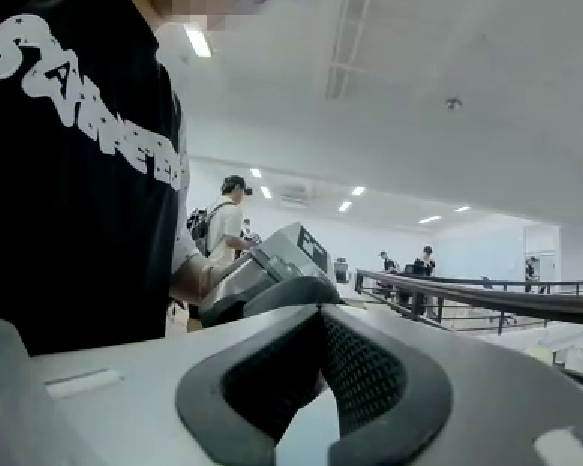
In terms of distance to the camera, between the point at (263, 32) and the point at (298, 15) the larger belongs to the point at (263, 32).
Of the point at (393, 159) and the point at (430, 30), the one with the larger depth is the point at (393, 159).
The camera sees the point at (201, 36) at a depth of one hundred sixty-seven centimetres.
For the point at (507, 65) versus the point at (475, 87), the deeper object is the point at (475, 87).
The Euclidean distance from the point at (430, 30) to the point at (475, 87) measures one hundred fourteen centimetres.
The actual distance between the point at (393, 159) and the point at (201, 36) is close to two hundred ninety centimetres.
